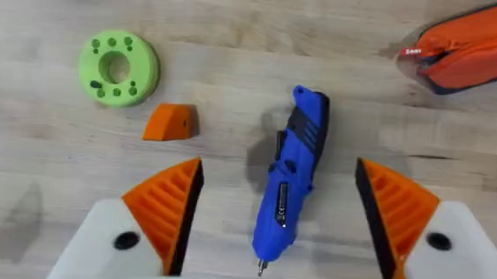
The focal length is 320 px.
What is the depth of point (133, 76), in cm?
37.1
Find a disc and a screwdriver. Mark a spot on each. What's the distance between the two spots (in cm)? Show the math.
Disc: pixel (118, 68), depth ≈ 38.9 cm
Screwdriver: pixel (288, 181), depth ≈ 35.6 cm
Offset across the image ≈ 24.3 cm
Depth offset = 38.9 - 35.6 = 3.3 cm
Straight-line distance = √(offset across the image² + depth offset²) = √(24.3² + 3.3²) = 24.5 cm
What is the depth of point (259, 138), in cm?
39.4
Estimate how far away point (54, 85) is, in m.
0.40
